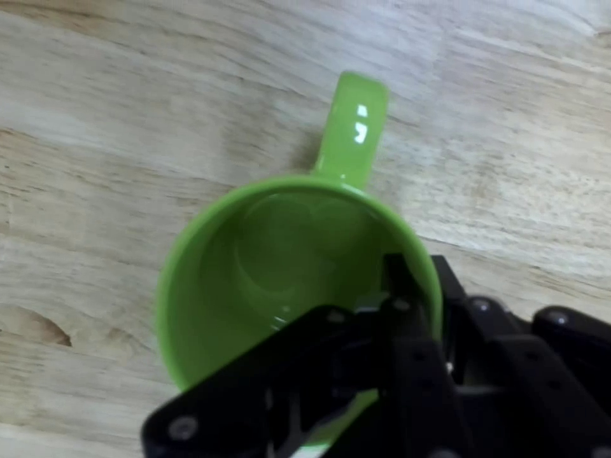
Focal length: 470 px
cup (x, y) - (222, 274)
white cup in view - 0
